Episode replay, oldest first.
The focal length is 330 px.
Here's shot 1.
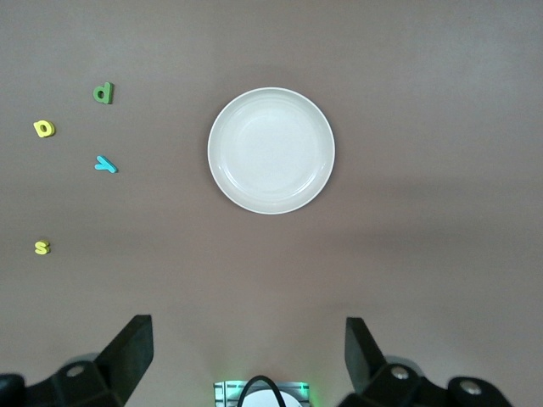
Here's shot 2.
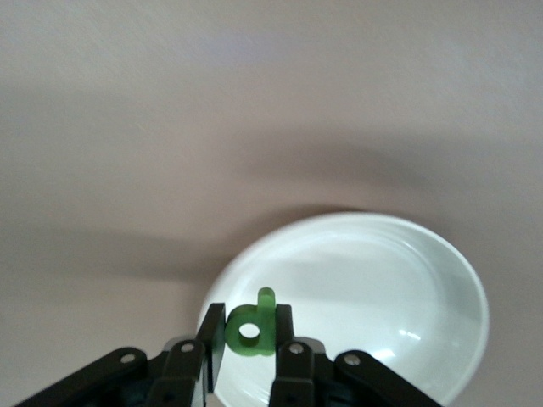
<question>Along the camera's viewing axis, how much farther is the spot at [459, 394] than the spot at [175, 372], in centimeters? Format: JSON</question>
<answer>{"value_cm": 17.5}</answer>
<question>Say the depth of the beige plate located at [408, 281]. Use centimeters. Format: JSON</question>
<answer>{"value_cm": 23.3}</answer>
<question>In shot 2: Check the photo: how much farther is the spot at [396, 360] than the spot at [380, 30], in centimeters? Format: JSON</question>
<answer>{"value_cm": 7.1}</answer>
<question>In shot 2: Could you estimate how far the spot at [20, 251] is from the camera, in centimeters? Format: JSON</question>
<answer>{"value_cm": 22.3}</answer>
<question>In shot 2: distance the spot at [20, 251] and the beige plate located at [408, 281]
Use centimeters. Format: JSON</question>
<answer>{"value_cm": 27.1}</answer>
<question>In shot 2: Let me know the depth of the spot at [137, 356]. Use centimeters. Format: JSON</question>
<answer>{"value_cm": 11.1}</answer>
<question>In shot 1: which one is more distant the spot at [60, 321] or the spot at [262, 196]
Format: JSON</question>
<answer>{"value": "spot at [60, 321]"}</answer>
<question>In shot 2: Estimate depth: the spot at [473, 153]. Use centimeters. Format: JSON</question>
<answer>{"value_cm": 21.2}</answer>
